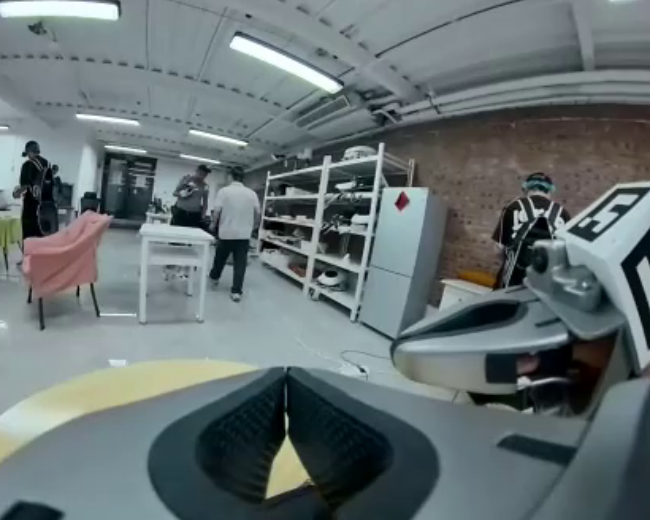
(1) Tell me the distance between the camera and the spot at column 470, row 371. [m]
Solution: 0.13
(2) Taking depth into account, what's the distance between the spot at column 470, row 371 and the spot at column 187, row 349, in m?
Solution: 1.88
(3) How much further from the camera does the spot at column 313, row 295 appear to be than the spot at column 187, row 349, in m?
Solution: 1.81
